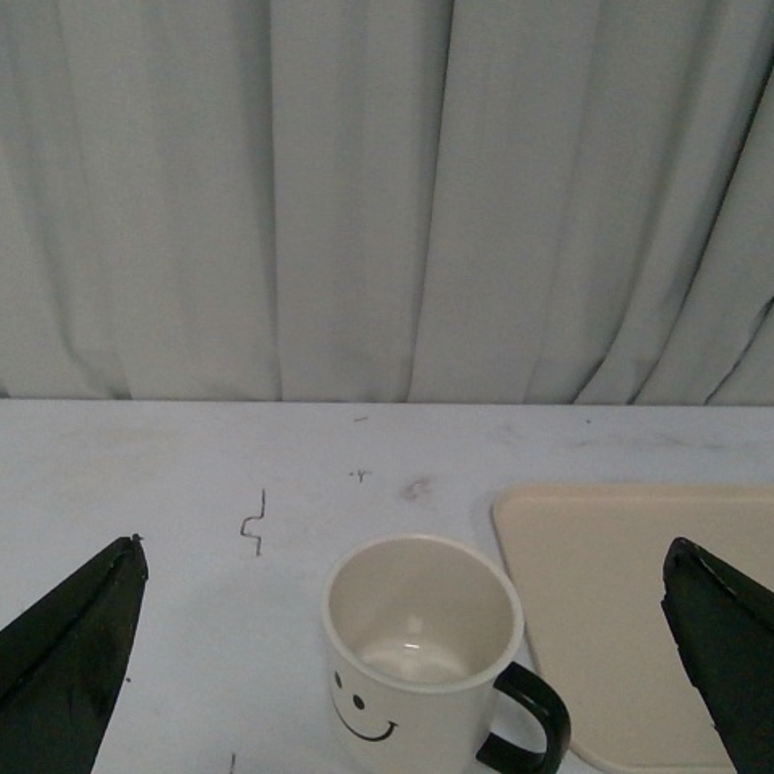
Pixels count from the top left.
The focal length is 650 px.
(1) Suppose the picture is rotated 180 degrees. Which side of the gripper would the handle at [557, 719] then be on, right or left?
(A) left
(B) right
Solution: A
(2) If you stood in front of the camera facing into its lens, which hand would be on the side of the handle at [557, 719]: right or left?
(A) right
(B) left
Solution: B
(3) Quick one, camera's view: which side of the mug at [418, 660] is closer to the gripper, right or left?
(A) left
(B) right
Solution: A
